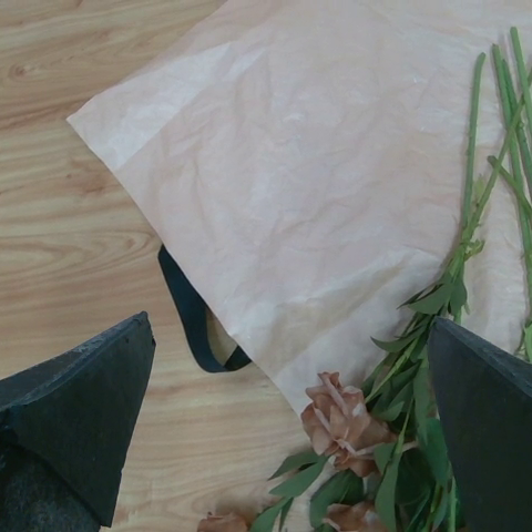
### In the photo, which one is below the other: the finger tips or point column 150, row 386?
Point column 150, row 386.

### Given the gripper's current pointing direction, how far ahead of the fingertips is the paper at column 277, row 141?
24.2 cm.

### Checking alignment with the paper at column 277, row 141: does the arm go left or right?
Left.

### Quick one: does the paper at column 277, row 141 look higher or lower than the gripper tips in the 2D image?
Higher.

